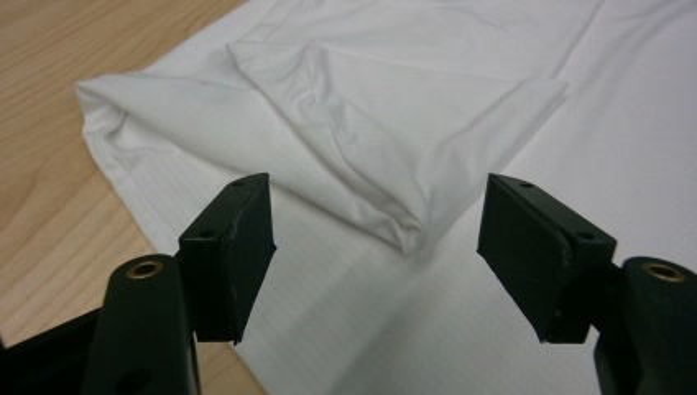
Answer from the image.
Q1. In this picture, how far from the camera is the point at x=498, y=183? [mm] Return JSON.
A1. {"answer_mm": 92}

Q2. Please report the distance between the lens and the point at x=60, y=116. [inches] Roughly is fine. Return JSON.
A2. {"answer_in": 7}

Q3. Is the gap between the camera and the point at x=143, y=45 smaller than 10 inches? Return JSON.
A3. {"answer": true}

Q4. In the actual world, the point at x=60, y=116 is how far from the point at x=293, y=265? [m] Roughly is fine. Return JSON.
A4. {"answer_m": 0.14}

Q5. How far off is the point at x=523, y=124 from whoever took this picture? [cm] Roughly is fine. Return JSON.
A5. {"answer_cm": 17}

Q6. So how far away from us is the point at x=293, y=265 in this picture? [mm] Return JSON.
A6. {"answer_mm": 138}

